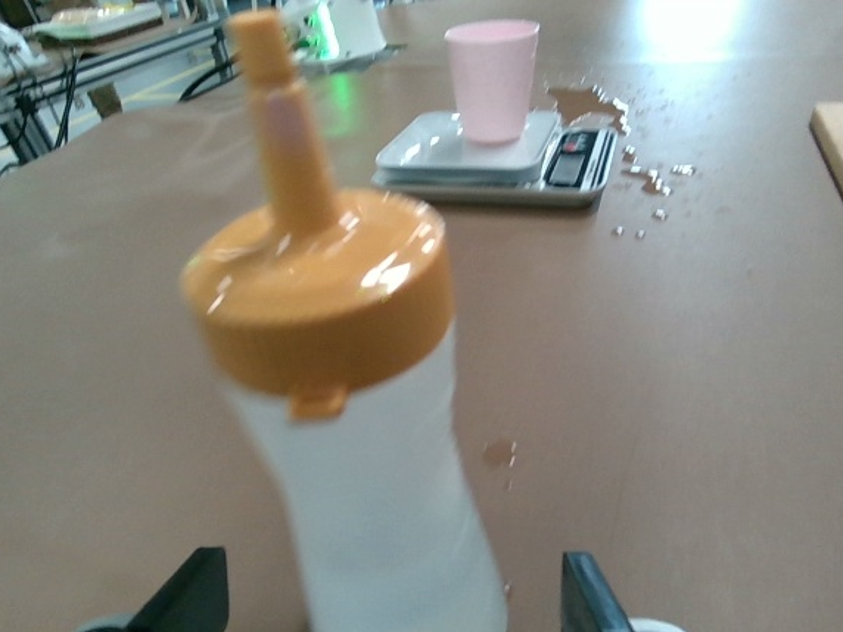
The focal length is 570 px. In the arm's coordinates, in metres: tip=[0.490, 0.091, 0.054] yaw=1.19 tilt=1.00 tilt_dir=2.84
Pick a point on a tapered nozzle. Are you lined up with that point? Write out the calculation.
Tapered nozzle: at (279, 111)
Where the gripper would land, going straight down: (399, 563)
Gap right in the image: about 0.004 m
Gap up in the image: about -0.006 m (measured parallel to the ground, though from here the point appears above the landing spot)
Image right, in the arm's axes = (cos(yaw), sin(yaw)) = (cos(1.19), sin(1.19)) = (0.372, 0.928)
Image up, in the arm's axes = (-sin(yaw), cos(yaw)) = (-0.928, 0.372)
Move = gap right * image right + gap up * image up = 0.004 * (0.372, 0.928) + (-0.006) * (-0.928, 0.372) = (0.007, 0.001) m
Goal = tip + move = (0.490, 0.091) + (0.007, 0.001) = (0.497, 0.092) m
Distance to move = sqrt(0.007^2 + 0.001^2) = 0.007 m
Lined up (within 0.02 m)? 0.007 < 0.02, so yes
